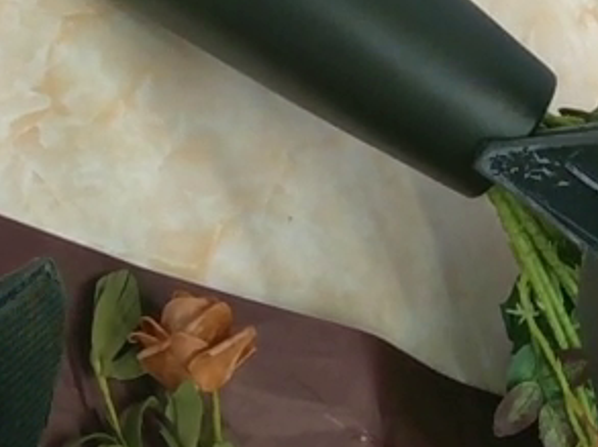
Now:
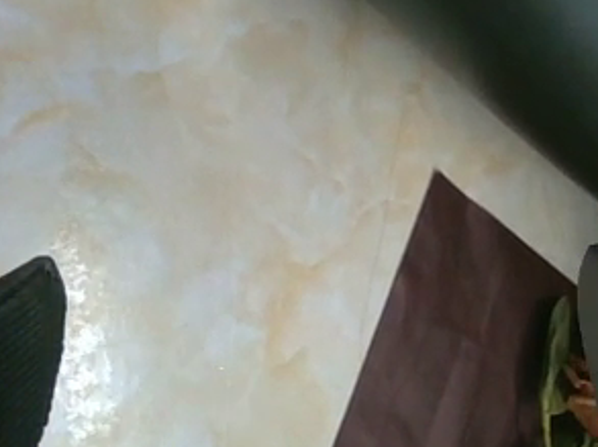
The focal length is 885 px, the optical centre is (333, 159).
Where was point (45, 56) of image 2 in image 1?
out of view
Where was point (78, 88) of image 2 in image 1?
out of view
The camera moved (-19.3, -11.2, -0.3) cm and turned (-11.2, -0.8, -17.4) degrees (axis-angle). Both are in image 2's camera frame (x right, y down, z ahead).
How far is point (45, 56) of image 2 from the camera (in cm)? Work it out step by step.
Same point in image 1: out of view, so can't triangulate
Depth ~ 22.1 cm
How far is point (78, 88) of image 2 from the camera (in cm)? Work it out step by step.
Same point in image 1: out of view, so can't triangulate
Depth ~ 22.7 cm
